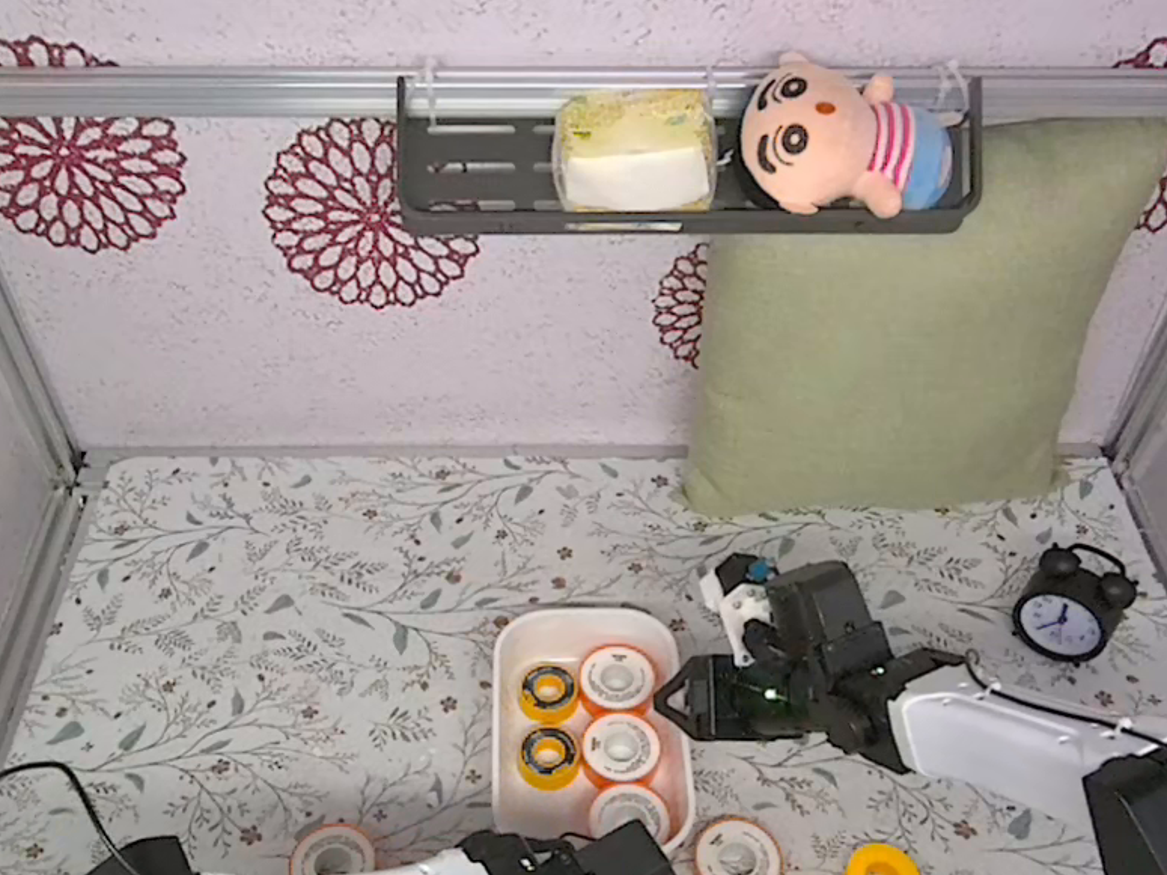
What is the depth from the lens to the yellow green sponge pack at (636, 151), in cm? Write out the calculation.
Physical size ≈ 10.2 cm
Edge pixels: (636, 89), (636, 213)
Apparent size = 213 - 89 = 124 px
Focal length ≈ 1120 px
Depth = focal length · physical size / apparent size = 1120 · 10.2 / 124 = 92.1 cm
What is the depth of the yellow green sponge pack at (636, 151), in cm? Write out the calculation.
Physical size ≈ 13.3 cm
Edge pixels: (554, 151), (717, 151)
Apparent size = 717 - 554 = 163 px
Depth = focal length · physical size / apparent size = 1120 · 13.3 / 163 = 91.4 cm
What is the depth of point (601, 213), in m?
0.92
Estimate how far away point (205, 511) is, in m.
1.19
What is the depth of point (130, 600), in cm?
111.9
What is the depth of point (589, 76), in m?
0.95
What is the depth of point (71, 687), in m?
1.05
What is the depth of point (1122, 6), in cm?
93.1
